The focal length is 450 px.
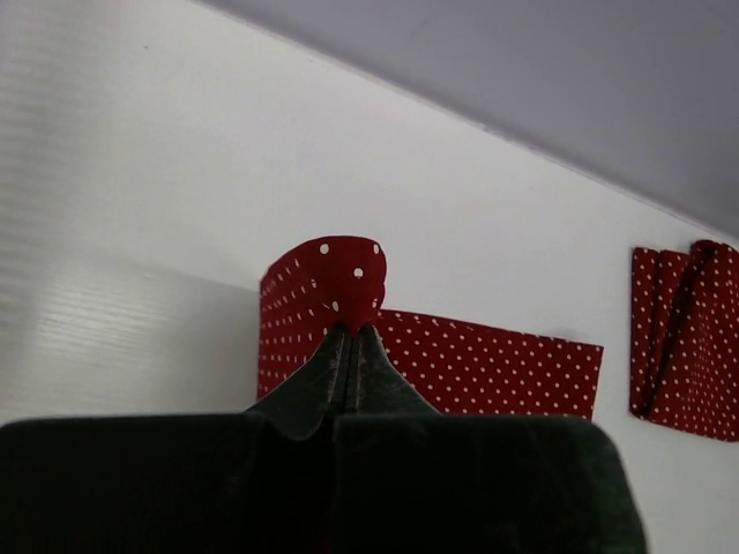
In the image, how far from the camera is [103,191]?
11.86 inches

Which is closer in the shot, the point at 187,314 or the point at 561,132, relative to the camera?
the point at 187,314

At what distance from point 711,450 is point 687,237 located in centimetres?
24.2

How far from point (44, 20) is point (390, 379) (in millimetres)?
361

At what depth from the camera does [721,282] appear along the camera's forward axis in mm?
472

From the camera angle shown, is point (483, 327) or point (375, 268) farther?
point (483, 327)

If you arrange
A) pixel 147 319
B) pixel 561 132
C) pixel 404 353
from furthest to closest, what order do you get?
pixel 561 132, pixel 404 353, pixel 147 319

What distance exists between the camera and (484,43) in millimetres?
333

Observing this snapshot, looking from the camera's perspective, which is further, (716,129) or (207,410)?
(716,129)

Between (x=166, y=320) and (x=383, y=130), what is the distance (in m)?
0.23

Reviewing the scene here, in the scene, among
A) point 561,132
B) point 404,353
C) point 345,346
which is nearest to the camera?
point 345,346

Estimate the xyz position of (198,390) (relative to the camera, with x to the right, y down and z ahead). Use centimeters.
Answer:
(-12.0, 7.4, 31.0)

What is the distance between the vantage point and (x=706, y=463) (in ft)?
1.61

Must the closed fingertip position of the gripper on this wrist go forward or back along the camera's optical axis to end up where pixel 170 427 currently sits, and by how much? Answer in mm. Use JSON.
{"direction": "back", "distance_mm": 116}

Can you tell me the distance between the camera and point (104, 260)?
297 millimetres

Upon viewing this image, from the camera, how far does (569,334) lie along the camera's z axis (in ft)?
1.44

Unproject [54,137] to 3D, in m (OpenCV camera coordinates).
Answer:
(-0.209, -0.096, 0.294)

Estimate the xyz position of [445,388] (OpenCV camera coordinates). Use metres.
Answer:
(0.060, 0.087, 0.373)

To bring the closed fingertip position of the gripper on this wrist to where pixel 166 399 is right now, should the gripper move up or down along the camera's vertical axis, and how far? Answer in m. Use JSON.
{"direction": "down", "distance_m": 0.062}

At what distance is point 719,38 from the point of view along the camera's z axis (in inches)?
11.38

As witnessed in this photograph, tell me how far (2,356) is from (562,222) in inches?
18.35

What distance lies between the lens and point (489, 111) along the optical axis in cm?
41.3

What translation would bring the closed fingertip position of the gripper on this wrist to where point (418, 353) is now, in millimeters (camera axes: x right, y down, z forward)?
(43, 41, 220)

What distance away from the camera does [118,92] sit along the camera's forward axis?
0.31 m

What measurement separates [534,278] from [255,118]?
0.938ft

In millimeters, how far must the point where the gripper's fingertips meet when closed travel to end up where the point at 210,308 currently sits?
201

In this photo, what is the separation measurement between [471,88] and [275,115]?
168 millimetres
